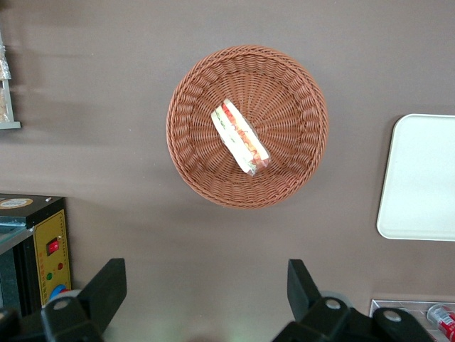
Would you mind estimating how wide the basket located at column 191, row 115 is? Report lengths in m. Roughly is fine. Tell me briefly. Probably around 0.29 meters.
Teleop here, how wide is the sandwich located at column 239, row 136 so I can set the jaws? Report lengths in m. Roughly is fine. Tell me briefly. 0.05 meters, roughly.
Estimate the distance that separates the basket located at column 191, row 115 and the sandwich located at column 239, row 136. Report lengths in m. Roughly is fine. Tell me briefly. About 0.12 meters apart.
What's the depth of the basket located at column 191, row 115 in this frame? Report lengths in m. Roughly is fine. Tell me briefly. Approximately 0.54 meters.
